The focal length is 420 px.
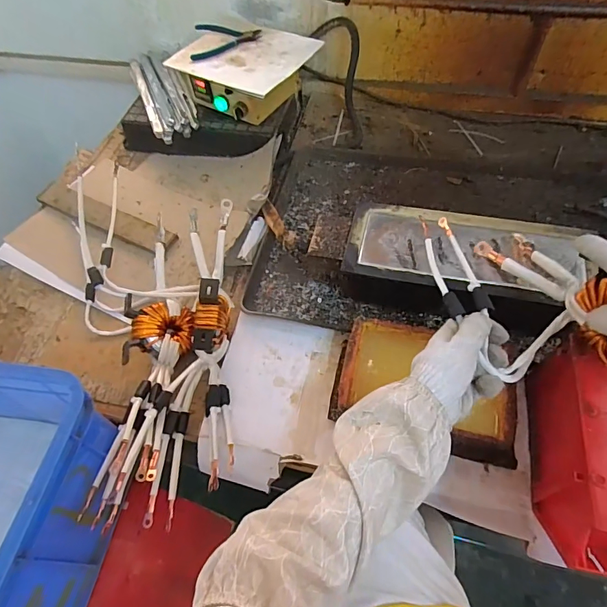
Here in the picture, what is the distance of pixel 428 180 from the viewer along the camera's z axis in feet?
2.553

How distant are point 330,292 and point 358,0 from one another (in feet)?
1.939

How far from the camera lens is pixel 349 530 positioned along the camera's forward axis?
0.330 m

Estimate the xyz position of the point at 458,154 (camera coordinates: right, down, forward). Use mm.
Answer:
(303, -292, 822)

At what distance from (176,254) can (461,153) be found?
0.582 meters

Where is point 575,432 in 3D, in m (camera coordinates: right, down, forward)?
(0.282, 0.134, 0.436)

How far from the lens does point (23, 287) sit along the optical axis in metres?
0.729

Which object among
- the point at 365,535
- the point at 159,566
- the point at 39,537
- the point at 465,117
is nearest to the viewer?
the point at 365,535

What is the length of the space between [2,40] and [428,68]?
1126mm

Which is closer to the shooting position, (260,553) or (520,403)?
(260,553)

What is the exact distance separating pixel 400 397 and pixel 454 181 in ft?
1.754

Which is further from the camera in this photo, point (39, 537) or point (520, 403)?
point (520, 403)

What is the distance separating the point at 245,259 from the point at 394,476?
45.0 centimetres

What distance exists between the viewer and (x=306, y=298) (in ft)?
2.160

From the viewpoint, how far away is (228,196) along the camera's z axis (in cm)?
81.7

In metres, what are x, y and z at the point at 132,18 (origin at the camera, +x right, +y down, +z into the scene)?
(-0.396, -0.662, 0.974)

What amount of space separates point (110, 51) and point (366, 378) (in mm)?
1063

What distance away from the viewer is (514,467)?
1.637 feet

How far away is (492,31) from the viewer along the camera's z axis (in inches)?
31.85

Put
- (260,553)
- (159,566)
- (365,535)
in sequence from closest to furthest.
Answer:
1. (260,553)
2. (365,535)
3. (159,566)

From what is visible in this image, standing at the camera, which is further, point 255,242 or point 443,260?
point 255,242

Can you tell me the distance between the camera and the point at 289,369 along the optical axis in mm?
599

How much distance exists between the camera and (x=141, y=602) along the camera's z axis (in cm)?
53.6
